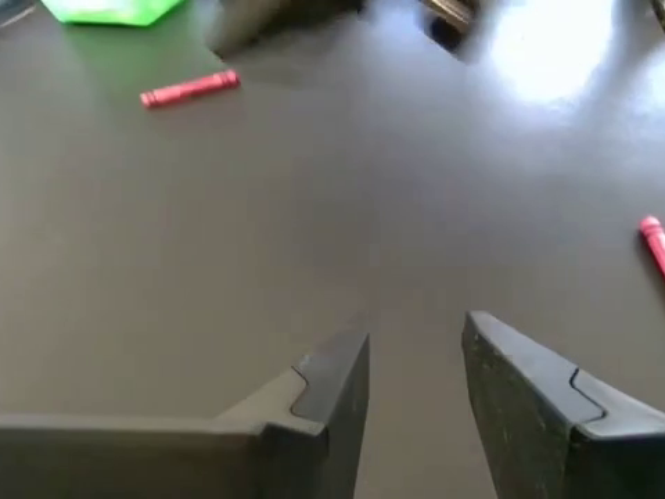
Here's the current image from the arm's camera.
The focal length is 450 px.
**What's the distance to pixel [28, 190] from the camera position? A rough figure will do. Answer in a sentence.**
In this image, the depth of pixel [28, 190] is roughly 32 centimeters.

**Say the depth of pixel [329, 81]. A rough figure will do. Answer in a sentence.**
Pixel [329, 81] has a depth from the camera of 38 centimeters.

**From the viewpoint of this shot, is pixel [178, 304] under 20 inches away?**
Yes

